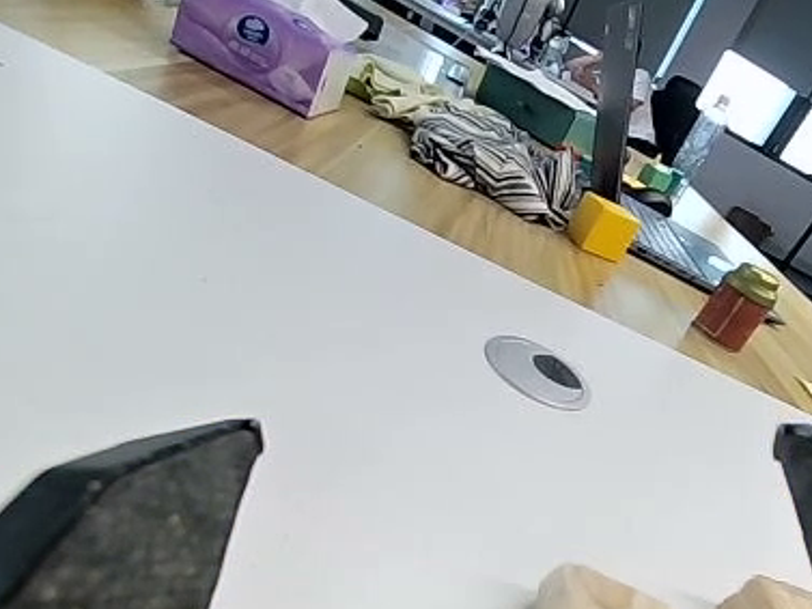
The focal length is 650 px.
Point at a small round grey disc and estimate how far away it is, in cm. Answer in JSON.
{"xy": [528, 364], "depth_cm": 35.0}
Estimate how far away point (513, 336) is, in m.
0.369
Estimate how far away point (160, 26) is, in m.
0.584
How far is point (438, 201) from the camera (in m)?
0.565
